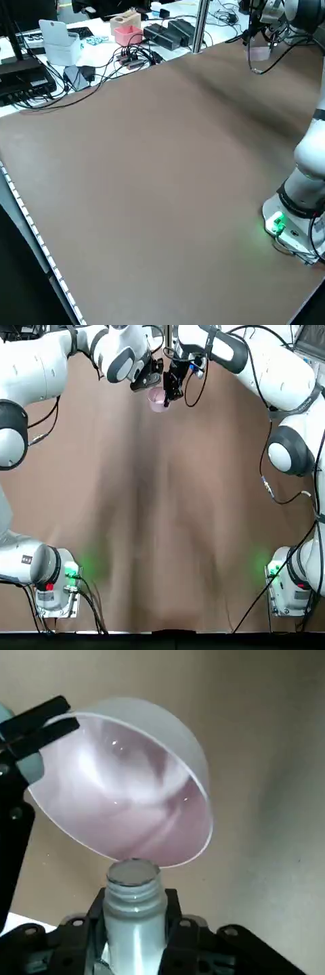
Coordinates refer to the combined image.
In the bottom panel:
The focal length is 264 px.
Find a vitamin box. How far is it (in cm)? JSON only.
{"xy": [133, 910], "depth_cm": 11.7}
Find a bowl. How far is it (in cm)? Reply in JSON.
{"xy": [129, 795], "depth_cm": 21.1}
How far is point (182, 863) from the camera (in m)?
0.178
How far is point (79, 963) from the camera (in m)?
0.079
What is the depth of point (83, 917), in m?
0.115
